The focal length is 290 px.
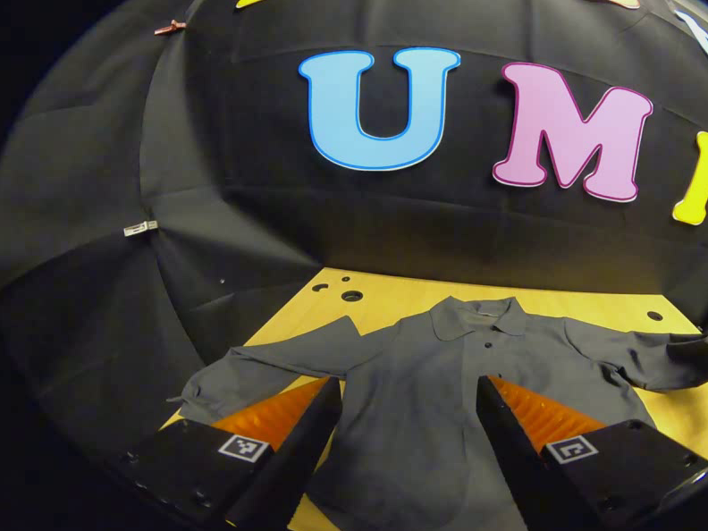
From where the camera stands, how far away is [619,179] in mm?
384

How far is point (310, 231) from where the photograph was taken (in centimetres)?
77.4

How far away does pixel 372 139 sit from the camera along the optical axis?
54.0 cm

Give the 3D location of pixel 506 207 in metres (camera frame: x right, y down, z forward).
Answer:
(0.323, -0.141, 0.540)

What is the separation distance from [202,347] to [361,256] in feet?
1.912

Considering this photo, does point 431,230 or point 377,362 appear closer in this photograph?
point 377,362

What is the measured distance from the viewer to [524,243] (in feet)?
1.899

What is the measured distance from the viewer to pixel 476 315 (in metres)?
0.589

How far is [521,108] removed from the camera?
1.316ft

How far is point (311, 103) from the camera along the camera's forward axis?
1.744 ft

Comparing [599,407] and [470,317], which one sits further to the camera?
[470,317]

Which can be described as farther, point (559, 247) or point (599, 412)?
point (559, 247)

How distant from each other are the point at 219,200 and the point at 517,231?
0.785m

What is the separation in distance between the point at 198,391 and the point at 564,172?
0.826 meters

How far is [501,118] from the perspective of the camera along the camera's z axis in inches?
16.94

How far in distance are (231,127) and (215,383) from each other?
2.184 feet

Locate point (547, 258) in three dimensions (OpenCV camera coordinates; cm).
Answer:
(46.4, -1.5, 57.9)

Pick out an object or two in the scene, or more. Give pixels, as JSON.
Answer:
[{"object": "tabletop", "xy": [696, 427]}]
